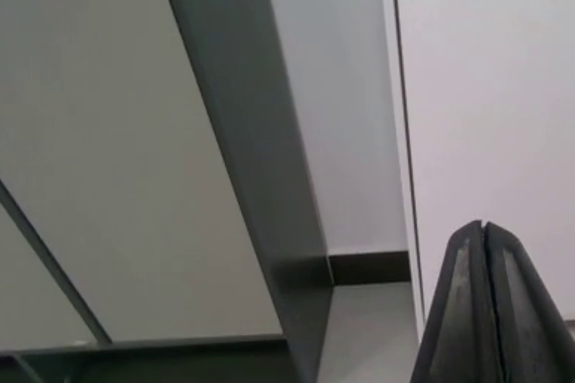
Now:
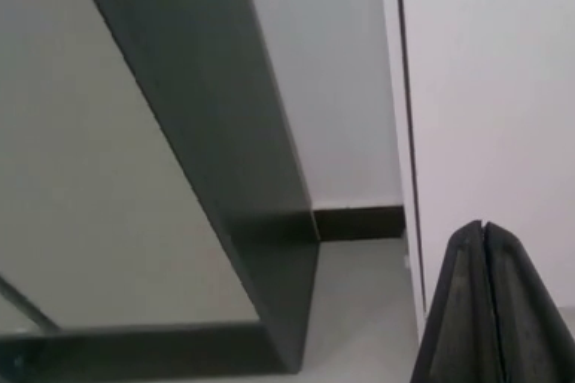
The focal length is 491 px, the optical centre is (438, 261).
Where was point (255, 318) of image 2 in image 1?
[279, 332]
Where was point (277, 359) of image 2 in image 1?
[296, 377]
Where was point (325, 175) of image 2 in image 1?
[340, 224]
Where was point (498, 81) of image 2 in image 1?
[474, 121]
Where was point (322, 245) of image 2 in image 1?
[335, 288]
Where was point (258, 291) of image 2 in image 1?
[283, 306]
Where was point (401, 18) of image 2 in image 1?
[402, 76]
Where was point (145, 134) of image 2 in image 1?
[211, 164]
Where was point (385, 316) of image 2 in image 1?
[390, 346]
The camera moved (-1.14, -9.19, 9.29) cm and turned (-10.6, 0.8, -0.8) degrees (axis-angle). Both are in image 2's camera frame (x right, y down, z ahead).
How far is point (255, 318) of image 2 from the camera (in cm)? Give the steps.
Match in image 1: (279, 332)
Lens distortion: small
Without the rotation = (279, 332) rotated by (10.6, -0.8, 0.8) degrees = (273, 239)
Disparity in y = 239 - 318 = -79 px
Pixels from centre = 239 - 261 = -22 px
Depth = (focal length * move down - pixels from centre * move ahead) / disparity = (491 * (-9.19) - (-22) * 9.29) / (-79) = (-4512.29 - (-204.38)) / (-79) = -4307.91 / (-79) = 54.5 cm
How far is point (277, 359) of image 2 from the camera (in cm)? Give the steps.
Match in image 1: (296, 377)
Lens distortion: small
Without the rotation = (296, 377) rotated by (10.6, -0.8, 0.8) degrees = (291, 282)
Disparity in y = 282 - 359 = -77 px
Pixels from centre = 282 - 261 = 21 px
Depth = (focal length * move down - pixels from centre * move ahead) / disparity = (491 * (-9.19) - 21 * 9.29) / (-77) = (-4512.29 - 195.09) / (-77) = -4707.38 / (-77) = 61.1 cm
